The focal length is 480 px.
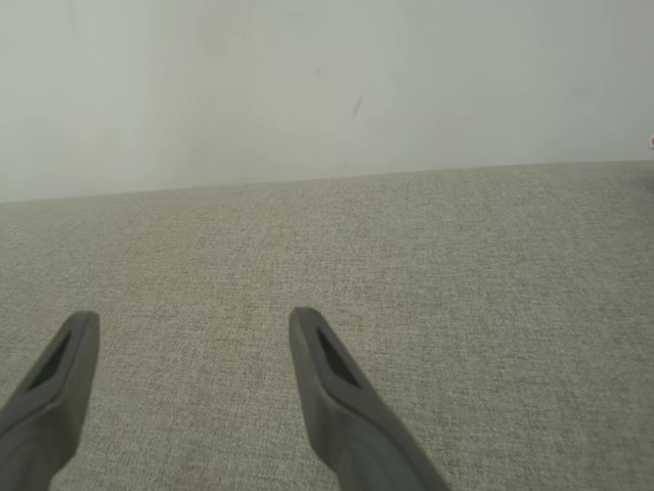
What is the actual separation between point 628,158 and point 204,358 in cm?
41.1

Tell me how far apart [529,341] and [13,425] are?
0.16 meters

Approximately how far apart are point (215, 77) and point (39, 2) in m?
0.18

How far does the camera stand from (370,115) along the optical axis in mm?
451

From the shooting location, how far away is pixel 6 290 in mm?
226

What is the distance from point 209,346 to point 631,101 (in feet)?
1.31

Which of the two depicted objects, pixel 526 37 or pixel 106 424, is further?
pixel 526 37

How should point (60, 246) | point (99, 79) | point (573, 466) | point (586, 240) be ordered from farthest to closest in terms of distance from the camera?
point (99, 79)
point (60, 246)
point (586, 240)
point (573, 466)

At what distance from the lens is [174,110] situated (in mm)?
456

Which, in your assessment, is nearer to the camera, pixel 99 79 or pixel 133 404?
pixel 133 404

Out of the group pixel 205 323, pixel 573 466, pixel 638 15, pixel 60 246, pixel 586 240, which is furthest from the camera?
pixel 638 15

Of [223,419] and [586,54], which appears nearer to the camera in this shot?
[223,419]

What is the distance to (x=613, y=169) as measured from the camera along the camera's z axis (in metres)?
0.31

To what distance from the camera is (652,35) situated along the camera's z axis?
1.334 ft

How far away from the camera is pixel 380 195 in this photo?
299 millimetres

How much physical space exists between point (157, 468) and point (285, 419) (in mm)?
44

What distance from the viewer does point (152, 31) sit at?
1.374 feet

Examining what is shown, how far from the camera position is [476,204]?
274 mm

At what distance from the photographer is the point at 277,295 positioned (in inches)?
8.23

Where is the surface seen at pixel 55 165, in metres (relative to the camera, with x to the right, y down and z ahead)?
(-0.303, -0.093, 0.496)

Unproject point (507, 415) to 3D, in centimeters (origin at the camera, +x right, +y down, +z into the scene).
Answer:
(5.3, 5.1, 15.7)

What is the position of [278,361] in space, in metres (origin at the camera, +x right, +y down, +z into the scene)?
(-0.018, 0.043, 0.176)

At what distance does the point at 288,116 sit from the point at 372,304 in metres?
0.29
